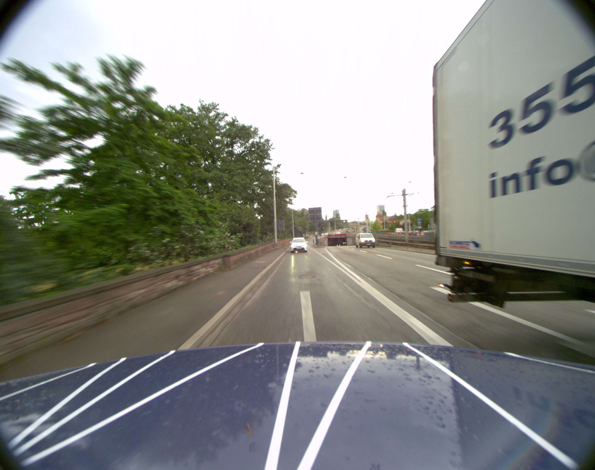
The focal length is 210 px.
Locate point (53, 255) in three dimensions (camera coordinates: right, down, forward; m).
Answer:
(-7.05, 0.52, 6.02)

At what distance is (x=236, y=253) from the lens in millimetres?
11831

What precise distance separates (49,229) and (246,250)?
8.56m

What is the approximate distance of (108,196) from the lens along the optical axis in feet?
28.7

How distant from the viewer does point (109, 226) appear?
25.7ft

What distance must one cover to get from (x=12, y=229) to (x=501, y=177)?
25.1 ft

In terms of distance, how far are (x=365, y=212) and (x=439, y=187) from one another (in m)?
62.1

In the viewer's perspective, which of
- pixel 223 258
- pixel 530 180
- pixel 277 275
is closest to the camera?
pixel 530 180

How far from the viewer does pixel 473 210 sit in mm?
2481

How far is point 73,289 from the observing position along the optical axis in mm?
5007

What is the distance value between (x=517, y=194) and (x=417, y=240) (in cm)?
186

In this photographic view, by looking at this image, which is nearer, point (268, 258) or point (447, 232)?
point (447, 232)

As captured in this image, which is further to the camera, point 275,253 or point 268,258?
point 275,253

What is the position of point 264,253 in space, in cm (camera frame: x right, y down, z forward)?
(-317, 147, 1912)

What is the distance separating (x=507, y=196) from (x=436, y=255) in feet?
4.48

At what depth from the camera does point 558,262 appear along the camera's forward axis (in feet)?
5.49

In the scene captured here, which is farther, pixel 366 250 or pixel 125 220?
pixel 366 250

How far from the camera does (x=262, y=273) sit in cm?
907

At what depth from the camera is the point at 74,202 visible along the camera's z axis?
30.5 ft

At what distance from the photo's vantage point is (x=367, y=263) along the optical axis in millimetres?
11056

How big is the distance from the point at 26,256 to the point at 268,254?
16.1 metres

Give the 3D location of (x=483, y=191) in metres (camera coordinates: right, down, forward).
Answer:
(2.05, -0.51, 2.31)

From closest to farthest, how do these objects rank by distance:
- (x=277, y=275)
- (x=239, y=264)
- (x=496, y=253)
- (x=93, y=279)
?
(x=496, y=253) < (x=93, y=279) < (x=277, y=275) < (x=239, y=264)
